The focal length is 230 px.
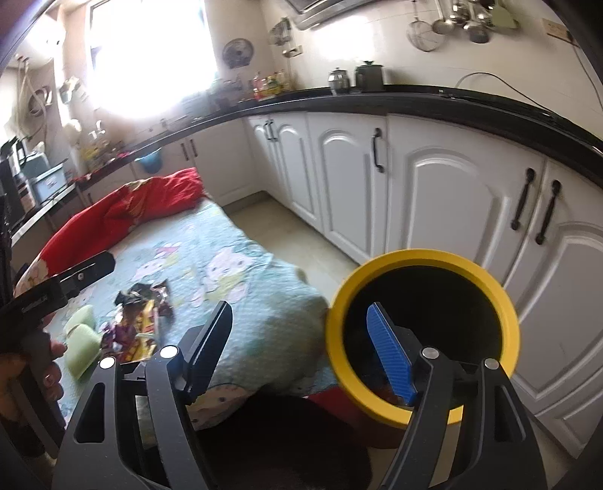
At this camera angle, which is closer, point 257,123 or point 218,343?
point 218,343

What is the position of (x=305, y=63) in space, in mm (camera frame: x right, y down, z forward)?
(44, -1415, 1370)

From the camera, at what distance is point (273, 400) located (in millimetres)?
257

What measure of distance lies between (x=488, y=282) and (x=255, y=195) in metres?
1.673

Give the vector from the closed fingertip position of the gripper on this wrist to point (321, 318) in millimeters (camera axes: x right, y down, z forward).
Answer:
(26, 51, 147)

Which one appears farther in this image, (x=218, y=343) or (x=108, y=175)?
(x=108, y=175)

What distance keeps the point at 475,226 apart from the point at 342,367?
419 mm

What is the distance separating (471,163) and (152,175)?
5.335 ft

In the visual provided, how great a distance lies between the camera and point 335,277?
1.057 m

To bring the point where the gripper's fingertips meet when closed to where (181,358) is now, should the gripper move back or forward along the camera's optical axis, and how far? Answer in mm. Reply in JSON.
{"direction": "back", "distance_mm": 61}

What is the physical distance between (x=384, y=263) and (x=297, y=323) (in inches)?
7.07

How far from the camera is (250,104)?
1532mm

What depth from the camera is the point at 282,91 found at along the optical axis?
1591 mm

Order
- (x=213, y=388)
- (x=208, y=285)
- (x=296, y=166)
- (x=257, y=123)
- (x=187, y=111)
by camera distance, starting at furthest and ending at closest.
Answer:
(x=187, y=111) → (x=257, y=123) → (x=296, y=166) → (x=208, y=285) → (x=213, y=388)

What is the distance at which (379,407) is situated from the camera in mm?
181

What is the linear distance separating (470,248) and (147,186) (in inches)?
32.75

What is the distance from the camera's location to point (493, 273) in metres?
0.387

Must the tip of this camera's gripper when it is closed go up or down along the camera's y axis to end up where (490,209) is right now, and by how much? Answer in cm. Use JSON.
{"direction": "up", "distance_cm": 11.3}

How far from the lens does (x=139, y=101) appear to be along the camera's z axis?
1338 mm

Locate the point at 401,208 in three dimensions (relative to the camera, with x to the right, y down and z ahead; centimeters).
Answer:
(28.5, -10.9, 59.7)

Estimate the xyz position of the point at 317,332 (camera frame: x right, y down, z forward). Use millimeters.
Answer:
(22, 102, 265)

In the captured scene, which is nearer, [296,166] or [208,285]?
[208,285]

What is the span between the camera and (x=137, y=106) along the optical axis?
135.4cm

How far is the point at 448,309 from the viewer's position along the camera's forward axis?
13.50 inches

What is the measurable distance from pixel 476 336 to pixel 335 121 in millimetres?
699

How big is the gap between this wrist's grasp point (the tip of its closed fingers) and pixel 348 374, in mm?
145

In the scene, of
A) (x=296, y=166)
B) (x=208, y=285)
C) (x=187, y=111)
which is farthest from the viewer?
(x=187, y=111)
